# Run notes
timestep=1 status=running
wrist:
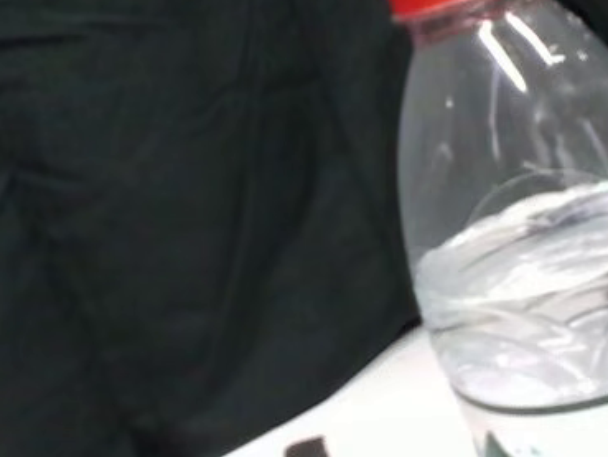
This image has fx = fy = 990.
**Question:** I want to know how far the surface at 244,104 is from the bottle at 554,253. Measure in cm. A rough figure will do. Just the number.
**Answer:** 35

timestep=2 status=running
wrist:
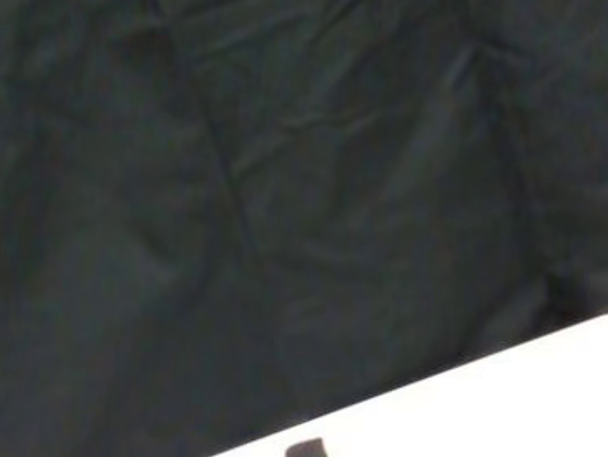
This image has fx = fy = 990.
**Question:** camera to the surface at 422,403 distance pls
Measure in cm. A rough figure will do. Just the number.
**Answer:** 60

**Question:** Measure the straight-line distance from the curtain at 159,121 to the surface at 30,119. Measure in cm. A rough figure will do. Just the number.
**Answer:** 7

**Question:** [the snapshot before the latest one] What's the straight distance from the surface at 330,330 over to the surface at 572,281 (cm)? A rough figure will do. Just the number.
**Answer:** 38

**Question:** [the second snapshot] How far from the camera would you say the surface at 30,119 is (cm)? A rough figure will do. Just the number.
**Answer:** 55

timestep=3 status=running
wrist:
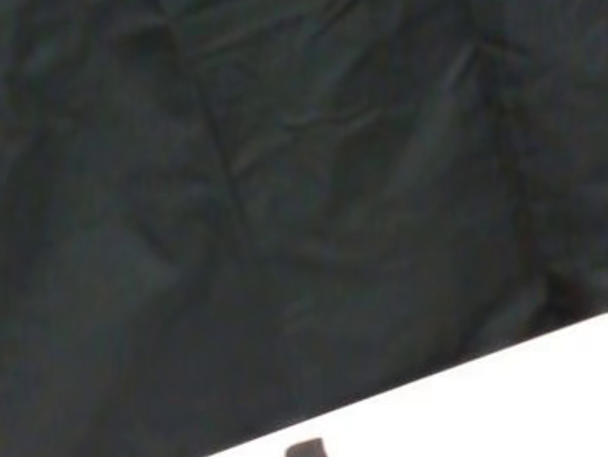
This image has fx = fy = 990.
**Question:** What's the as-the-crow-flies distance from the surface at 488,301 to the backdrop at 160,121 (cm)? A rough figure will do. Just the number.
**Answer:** 24

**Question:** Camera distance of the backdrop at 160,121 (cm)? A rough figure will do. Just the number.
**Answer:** 56

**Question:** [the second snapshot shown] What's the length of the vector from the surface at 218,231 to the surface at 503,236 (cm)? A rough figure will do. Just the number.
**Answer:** 19

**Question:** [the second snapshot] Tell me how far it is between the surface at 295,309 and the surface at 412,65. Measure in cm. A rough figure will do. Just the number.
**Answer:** 16

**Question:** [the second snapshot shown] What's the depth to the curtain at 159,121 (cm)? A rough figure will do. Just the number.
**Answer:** 56

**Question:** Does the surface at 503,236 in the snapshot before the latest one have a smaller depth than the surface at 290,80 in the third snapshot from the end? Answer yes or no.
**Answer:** no

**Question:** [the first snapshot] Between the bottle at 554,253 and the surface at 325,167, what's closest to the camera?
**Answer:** bottle at 554,253

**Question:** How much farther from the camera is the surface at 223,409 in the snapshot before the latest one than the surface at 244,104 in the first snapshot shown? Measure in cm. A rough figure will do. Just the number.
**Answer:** 9

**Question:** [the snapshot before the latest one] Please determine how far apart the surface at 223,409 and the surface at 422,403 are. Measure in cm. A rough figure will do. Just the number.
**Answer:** 12

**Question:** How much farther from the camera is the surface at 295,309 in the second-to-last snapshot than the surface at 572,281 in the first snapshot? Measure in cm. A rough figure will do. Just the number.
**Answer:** 42

